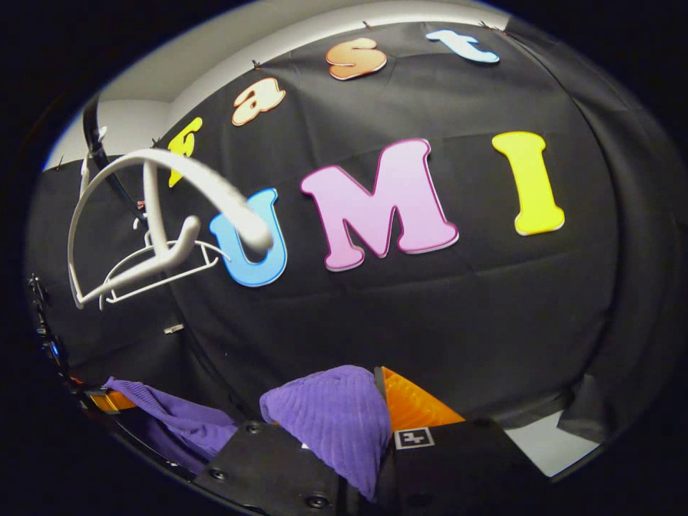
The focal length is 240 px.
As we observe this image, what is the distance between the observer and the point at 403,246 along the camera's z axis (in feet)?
1.590

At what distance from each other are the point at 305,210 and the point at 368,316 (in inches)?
13.38

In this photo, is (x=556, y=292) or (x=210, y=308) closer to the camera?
(x=556, y=292)

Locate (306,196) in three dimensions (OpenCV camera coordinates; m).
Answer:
(-0.096, -0.175, 0.551)

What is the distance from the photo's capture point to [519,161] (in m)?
0.351

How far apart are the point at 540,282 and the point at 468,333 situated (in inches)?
9.00

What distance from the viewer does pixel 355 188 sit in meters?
0.498

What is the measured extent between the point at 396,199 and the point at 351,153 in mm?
169

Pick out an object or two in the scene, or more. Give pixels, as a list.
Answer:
- purple garment [331, 423]
- white hangers [155, 236]

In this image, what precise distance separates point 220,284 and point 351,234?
1.742ft

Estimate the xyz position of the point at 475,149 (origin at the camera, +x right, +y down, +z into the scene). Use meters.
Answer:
(0.278, -0.273, 0.387)

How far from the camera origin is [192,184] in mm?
706

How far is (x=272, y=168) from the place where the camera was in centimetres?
57.4

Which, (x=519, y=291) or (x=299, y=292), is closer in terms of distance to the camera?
(x=519, y=291)

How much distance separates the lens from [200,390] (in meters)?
0.765

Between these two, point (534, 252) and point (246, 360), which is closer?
point (534, 252)

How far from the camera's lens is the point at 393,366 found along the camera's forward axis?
1.843 ft

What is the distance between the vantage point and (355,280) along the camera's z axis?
548 mm
